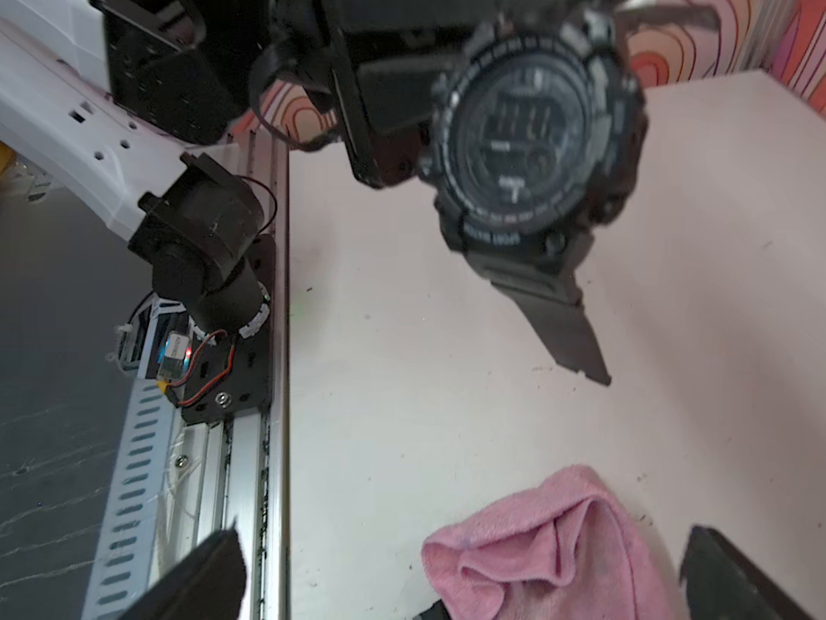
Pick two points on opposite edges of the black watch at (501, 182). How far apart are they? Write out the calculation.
Physical span: about 5.2 cm
Edge pixels: (420, 171), (625, 200)
Apparent span = sqrt((625 - 420)^2 + (200 - 171)^2) = 207 px
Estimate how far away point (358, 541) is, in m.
0.35
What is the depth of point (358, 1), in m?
0.15
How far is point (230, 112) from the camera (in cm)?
25.4
